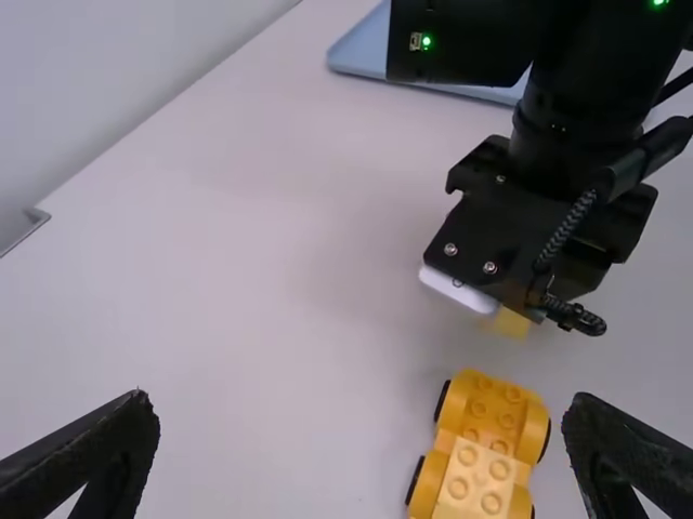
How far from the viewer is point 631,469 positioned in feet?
0.237

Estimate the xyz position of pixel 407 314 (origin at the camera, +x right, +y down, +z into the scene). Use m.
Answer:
(0.038, 0.037, 0.309)

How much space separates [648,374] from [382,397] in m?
0.173

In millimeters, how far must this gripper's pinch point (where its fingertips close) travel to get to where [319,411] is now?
185

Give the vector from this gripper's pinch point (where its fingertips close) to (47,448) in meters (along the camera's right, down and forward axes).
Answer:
(-0.049, -0.005, -0.029)

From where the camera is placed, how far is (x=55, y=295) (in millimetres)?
337

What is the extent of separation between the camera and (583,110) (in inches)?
7.24

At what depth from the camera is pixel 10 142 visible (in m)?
0.400

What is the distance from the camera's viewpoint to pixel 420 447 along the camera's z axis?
25.2cm

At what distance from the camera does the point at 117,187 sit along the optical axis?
16.38 inches

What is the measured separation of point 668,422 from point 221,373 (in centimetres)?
28.3

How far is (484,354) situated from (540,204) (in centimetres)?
11.9

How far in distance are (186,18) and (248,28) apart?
0.125m

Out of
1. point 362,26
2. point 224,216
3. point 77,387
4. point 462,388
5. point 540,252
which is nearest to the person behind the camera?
point 540,252

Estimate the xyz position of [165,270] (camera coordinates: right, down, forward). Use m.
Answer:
(-0.157, 0.006, 0.347)

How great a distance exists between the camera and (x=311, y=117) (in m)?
0.472

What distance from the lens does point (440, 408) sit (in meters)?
0.248

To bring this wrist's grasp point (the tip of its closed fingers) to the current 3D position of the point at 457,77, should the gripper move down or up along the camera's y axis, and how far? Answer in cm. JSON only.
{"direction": "up", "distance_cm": 11.3}

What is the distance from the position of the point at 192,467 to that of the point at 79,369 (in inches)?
4.59

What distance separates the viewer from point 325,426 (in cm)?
26.2

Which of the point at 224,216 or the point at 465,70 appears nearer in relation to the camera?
the point at 465,70

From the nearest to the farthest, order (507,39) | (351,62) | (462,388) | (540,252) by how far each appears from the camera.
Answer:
(507,39), (540,252), (462,388), (351,62)

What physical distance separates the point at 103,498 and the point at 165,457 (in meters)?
0.201

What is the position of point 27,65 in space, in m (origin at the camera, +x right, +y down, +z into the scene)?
(-0.309, -0.187, 0.395)

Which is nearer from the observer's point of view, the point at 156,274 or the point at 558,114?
the point at 558,114

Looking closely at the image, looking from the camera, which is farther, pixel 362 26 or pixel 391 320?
pixel 362 26

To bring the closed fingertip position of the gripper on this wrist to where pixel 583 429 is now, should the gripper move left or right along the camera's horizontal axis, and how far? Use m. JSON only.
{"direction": "right", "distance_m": 0.047}
